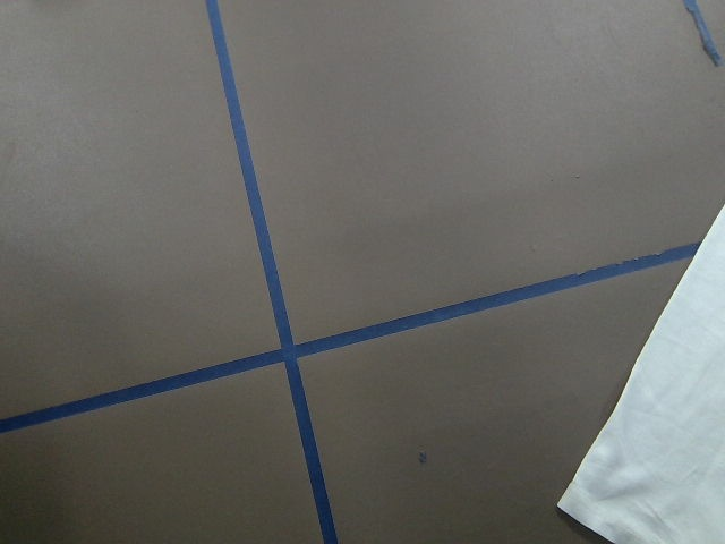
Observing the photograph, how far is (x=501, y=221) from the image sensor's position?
0.416 metres

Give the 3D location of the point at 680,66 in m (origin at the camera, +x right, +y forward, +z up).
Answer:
(0.263, 0.434, 0.173)

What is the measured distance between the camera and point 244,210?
1.383 feet

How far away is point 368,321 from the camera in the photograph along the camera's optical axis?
0.406 meters

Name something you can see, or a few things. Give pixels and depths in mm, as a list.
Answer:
- cuff [670,430]: 388 mm

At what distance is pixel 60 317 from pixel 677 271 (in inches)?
18.92

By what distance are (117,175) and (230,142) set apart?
3.76 inches

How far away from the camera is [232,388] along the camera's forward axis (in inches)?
15.71

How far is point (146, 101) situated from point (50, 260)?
150 mm

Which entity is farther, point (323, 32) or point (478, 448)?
point (323, 32)

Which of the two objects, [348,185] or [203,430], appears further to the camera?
[348,185]

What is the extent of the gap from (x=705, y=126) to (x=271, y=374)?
1.311 ft

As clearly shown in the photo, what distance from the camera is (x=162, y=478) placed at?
0.389m

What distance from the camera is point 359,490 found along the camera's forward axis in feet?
1.265

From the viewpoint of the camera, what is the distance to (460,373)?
398mm

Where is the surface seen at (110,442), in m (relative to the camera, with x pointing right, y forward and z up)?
(-0.189, 0.394, -0.126)

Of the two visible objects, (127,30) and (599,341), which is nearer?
(599,341)

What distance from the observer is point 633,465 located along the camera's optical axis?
38.4 centimetres
